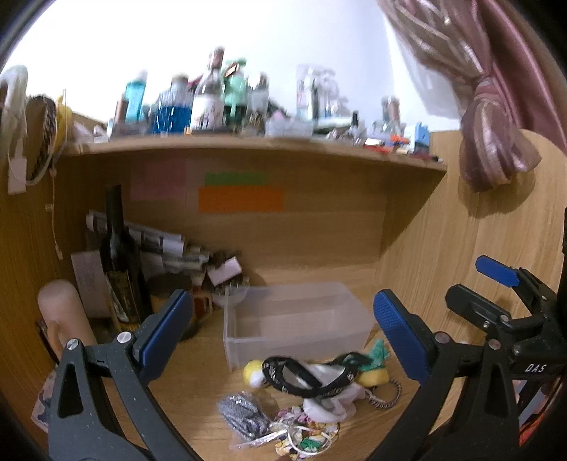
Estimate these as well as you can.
What's the camera depth reading for the white cloth at <330, 401>?
=> around 201 millimeters
Estimate the distance from the camera to the yellow sponge at <372, 378>.
=> around 244 millimeters
Compare the depth of the surface at <201, 223> and the black headband at <305, 373>. Which is farther?
=> the surface at <201, 223>
For the surface at <215, 244> and the shelf at <248, 144>, which is farther from the camera?
=> the surface at <215, 244>
What's the length of the vector from the black headband at <305, 373> to the dark wine bottle at <119, 262>?
=> around 300 millimeters
Is the surface at <332, 327> more in the foreground than the dark wine bottle at <119, 262>? Write 1 for yes and 0 for no.
=> 0
What's the z-distance of the surface at <396, 92> from the camera?
=> around 542 millimeters
